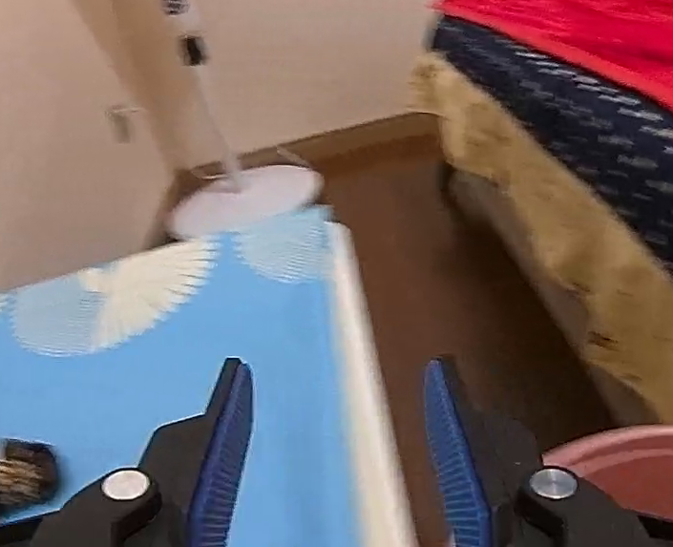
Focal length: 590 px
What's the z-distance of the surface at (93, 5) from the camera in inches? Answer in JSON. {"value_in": 48.7}
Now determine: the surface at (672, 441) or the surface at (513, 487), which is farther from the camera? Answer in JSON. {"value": "surface at (672, 441)"}
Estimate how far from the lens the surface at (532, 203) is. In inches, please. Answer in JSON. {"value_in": 26.7}
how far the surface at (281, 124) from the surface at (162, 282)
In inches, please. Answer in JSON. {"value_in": 43.0}
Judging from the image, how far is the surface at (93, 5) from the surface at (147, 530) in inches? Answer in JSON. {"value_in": 57.6}
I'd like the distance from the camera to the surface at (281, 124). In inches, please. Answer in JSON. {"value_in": 63.3}
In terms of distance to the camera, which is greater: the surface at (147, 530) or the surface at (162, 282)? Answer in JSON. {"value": "surface at (162, 282)"}
